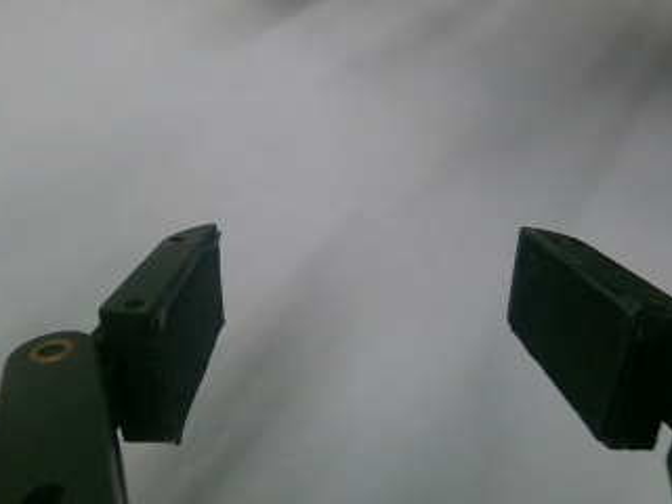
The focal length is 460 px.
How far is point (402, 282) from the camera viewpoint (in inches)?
6.75

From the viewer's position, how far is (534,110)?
0.770ft

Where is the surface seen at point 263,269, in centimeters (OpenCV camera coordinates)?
(-2.6, 0.6, 16.1)

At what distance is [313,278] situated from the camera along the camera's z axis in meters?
0.16

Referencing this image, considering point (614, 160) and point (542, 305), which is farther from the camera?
point (614, 160)

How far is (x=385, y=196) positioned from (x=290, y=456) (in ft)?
0.34

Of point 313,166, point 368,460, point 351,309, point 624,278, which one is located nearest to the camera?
point 624,278

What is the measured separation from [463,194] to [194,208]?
112mm

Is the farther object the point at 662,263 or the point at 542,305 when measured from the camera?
the point at 662,263

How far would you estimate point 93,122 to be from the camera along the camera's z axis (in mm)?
173

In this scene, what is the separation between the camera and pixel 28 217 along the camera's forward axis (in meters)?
0.15

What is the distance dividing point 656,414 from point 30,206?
17.9 centimetres

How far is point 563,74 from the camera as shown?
255 mm

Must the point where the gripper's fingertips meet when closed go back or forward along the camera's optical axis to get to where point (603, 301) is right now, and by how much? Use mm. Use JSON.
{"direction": "back", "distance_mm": 35}

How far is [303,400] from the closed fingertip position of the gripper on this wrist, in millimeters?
57

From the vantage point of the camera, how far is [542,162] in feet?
0.72

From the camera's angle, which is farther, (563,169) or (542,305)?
(563,169)

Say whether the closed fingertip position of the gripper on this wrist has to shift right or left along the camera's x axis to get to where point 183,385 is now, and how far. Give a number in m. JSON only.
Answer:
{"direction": "left", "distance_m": 0.033}

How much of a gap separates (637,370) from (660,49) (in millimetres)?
302

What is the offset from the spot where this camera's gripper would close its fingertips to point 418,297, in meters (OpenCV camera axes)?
(0.024, 0.015, 0.058)

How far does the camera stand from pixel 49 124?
168 millimetres

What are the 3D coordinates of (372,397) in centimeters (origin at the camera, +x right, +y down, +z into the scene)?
(1.2, 4.8, 14.9)

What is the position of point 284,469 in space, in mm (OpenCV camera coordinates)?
(-15, 64, 133)

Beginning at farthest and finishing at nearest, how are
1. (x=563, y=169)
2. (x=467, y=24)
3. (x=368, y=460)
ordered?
(x=467, y=24), (x=563, y=169), (x=368, y=460)

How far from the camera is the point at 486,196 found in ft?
0.66

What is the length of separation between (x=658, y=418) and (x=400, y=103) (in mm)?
172

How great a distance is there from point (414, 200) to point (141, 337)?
0.14m
